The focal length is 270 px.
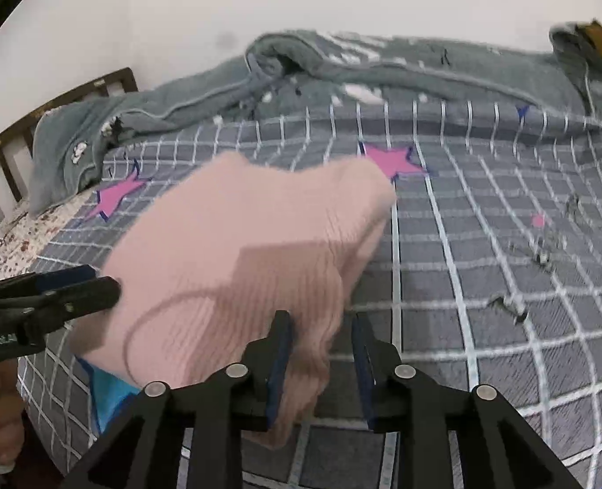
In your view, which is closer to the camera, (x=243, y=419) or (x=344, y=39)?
(x=243, y=419)

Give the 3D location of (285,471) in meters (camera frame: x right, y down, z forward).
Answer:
(-0.010, 0.109, 0.097)

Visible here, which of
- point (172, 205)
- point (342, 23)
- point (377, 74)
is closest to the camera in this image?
point (172, 205)

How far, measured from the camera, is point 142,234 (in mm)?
178

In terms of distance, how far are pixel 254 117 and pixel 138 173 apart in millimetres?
261

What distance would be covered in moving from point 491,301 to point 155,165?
22.10 inches

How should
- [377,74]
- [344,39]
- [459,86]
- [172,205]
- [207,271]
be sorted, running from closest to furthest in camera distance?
[207,271]
[172,205]
[459,86]
[377,74]
[344,39]

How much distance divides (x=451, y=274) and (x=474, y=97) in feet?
1.078

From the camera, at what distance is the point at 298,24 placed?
0.636 meters

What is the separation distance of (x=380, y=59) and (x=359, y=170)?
341 mm

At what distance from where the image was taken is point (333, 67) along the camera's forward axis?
0.404m

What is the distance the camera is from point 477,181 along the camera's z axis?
263 mm

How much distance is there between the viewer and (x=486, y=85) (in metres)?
0.302

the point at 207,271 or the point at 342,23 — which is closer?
the point at 207,271

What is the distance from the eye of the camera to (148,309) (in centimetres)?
13.0

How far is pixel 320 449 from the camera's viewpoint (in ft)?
0.340

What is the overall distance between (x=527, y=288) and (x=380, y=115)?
0.320 metres

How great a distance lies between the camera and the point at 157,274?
0.148 m

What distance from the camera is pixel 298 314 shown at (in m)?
0.121

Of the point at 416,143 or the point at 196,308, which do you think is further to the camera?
the point at 416,143

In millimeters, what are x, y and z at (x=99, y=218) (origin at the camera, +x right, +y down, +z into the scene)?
(-346, -46, 371)

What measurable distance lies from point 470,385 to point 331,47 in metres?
0.605

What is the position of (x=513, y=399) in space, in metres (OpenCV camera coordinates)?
(0.106, 0.079, 0.089)
